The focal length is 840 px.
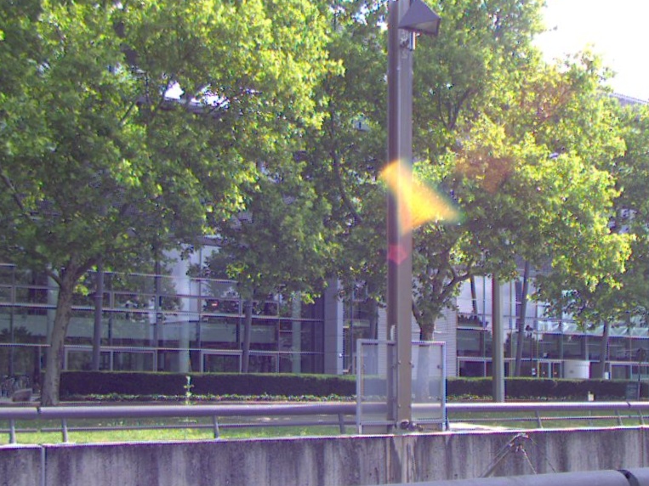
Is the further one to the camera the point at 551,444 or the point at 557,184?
the point at 557,184

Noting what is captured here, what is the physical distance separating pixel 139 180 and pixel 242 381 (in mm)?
17561

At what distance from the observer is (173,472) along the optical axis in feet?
32.3

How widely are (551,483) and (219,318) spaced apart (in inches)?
1725

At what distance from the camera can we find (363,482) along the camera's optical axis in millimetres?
11318

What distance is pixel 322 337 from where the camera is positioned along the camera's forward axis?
5257 centimetres

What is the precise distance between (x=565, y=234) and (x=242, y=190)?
1142 centimetres

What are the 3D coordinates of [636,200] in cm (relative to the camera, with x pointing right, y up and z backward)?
(1449, 185, -4001)

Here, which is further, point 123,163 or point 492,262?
point 492,262

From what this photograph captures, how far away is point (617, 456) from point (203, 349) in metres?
35.8

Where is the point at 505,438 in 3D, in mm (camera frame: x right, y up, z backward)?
(2801, -2915, -12793)

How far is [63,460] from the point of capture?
9.13m

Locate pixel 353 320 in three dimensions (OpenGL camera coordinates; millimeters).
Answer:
(1748, -4663, -51950)

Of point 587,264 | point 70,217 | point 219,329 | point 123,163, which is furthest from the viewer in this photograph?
point 219,329

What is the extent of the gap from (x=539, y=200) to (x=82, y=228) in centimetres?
1298

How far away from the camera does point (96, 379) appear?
32.5m

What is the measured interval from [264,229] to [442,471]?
12.7 meters

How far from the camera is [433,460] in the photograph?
12.0 meters

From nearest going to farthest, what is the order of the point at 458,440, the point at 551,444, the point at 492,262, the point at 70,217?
1. the point at 458,440
2. the point at 551,444
3. the point at 70,217
4. the point at 492,262

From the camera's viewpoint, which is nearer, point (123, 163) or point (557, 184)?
point (123, 163)

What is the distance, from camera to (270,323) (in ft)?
189

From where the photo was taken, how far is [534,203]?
25223mm

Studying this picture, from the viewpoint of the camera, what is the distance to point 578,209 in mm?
25702
